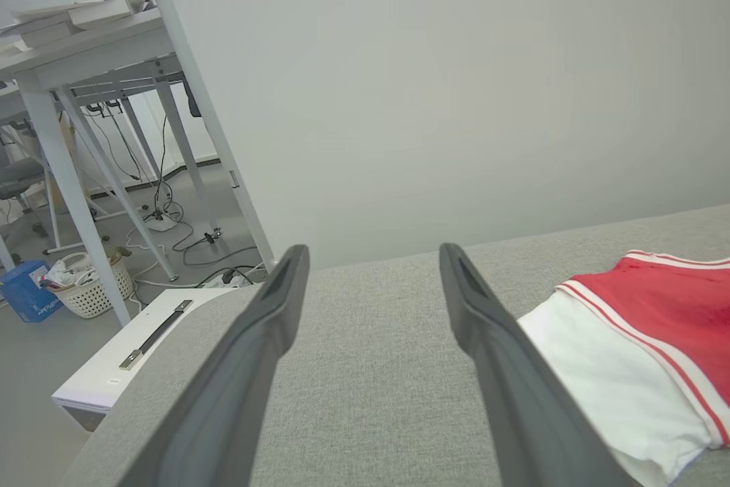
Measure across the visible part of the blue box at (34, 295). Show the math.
Physical size ~ 21.1 cm
Opposite edges: (16, 267), (47, 316)
Size in pixels = sqrt((47 - 16)**2 + (316 - 267)**2) = 58 px
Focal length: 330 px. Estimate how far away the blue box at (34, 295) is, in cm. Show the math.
Distance = focal length * physical size / size in pixels = 330 * 21.1 / 58 = 120.1 cm
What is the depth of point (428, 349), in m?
0.277
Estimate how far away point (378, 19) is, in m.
0.486
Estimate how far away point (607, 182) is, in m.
0.573
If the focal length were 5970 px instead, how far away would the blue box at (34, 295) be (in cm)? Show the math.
Distance = focal length * physical size / size in pixels = 5970 * 21.1 / 58 = 2171.8 cm
